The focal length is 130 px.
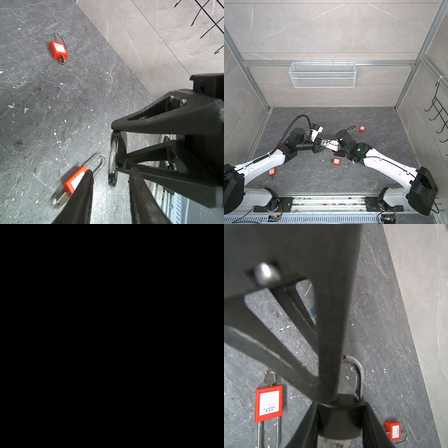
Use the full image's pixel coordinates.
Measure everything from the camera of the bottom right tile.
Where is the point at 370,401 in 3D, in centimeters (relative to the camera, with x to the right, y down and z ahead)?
(9.3, 16.6, 33.8)

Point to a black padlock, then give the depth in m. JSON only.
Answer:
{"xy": [339, 417], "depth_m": 0.079}

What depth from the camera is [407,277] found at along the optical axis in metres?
0.497

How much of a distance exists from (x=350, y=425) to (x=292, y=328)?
22.0cm

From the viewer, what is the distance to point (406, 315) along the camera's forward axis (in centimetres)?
51.0

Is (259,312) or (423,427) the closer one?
(259,312)

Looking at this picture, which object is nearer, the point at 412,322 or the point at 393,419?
the point at 393,419

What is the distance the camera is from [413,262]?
0.474 metres

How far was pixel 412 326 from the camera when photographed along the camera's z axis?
1.677 ft

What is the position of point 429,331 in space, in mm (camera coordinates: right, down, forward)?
(359, -15, 470)

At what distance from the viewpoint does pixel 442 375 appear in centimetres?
46.1

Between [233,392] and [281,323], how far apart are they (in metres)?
0.129

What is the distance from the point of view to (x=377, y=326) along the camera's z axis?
0.401 m

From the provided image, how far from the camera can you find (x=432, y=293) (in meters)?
0.446

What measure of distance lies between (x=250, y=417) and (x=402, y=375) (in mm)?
432

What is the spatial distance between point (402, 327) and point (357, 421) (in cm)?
47.7

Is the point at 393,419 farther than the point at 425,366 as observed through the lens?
No

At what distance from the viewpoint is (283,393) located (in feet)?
0.783
